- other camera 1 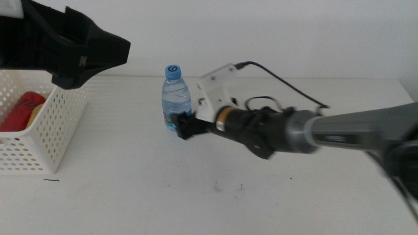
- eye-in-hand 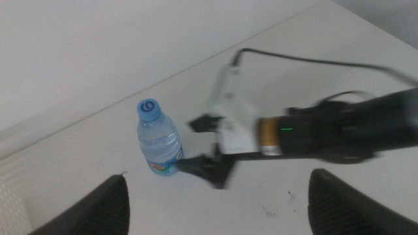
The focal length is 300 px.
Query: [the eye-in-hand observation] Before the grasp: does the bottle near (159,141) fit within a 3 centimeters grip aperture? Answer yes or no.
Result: no
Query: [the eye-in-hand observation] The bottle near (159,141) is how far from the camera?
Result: 43.4 centimeters
